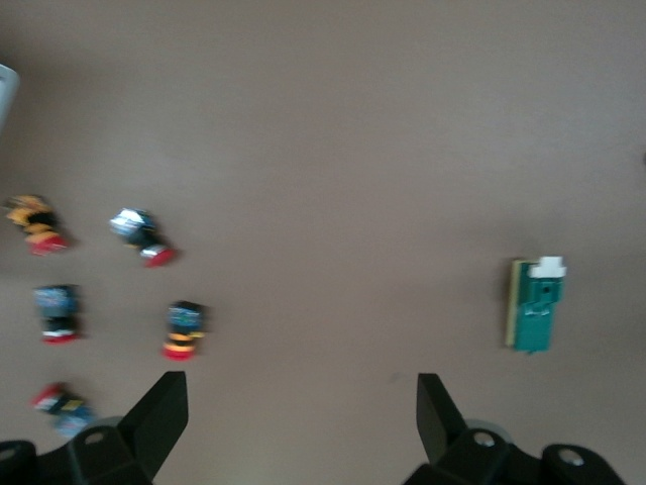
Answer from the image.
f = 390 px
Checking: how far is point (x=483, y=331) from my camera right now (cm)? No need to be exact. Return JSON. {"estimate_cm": 55}
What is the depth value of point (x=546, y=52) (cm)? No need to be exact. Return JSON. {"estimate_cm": 50}
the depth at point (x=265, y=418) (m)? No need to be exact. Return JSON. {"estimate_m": 0.57}
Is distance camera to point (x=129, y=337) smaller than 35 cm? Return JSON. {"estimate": false}
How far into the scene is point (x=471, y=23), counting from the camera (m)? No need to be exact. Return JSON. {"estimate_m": 0.49}
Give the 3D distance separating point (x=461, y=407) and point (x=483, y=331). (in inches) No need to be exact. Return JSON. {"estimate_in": 5}
